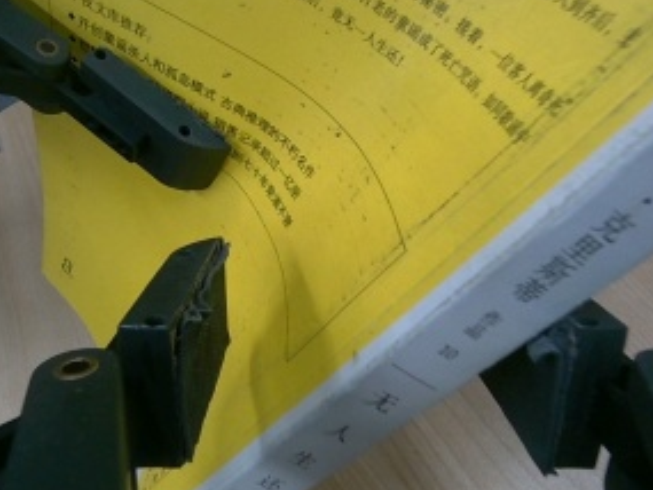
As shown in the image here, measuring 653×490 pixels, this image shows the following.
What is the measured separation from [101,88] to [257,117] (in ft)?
0.122

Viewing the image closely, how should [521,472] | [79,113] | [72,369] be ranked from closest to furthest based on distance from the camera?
[72,369] < [79,113] < [521,472]

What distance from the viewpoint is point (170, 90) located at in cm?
12.6

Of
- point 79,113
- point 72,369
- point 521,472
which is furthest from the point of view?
point 521,472

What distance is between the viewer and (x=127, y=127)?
11.8 cm

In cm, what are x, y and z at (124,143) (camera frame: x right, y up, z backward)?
(-4.9, 2.5, -11.8)

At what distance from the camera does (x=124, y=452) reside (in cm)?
4.8

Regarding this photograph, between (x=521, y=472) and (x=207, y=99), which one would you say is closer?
(x=207, y=99)

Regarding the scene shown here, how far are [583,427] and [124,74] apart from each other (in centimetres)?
11.9

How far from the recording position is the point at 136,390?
6.4 centimetres

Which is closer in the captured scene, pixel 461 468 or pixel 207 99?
pixel 207 99

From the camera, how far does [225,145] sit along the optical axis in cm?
12.3

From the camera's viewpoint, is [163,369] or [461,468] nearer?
[163,369]

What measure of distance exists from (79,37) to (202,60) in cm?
4.4

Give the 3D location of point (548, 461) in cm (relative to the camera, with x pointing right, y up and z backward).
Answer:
(3.5, -3.4, -8.0)

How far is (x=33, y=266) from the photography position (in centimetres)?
25.8

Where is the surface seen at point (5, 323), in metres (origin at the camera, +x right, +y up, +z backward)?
(-0.162, -0.040, -0.243)

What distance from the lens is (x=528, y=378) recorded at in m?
0.084

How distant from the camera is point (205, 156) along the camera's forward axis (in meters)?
0.121

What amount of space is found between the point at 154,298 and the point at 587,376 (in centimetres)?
6.6

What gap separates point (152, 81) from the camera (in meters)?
0.120

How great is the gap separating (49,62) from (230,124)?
0.043 metres

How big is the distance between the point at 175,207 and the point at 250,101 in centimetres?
5.9
